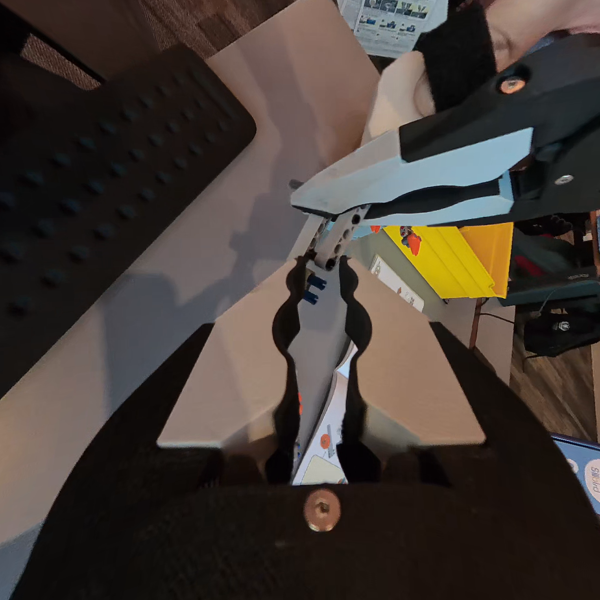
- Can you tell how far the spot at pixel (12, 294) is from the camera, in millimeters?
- approx. 201 mm
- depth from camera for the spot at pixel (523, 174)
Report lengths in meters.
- approx. 0.127 m
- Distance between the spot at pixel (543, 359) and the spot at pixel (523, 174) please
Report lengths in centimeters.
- approx. 356.3 cm
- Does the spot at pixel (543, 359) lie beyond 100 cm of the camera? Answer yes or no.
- yes
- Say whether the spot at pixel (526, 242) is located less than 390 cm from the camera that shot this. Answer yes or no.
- yes
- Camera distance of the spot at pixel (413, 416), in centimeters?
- approx. 6.7 cm
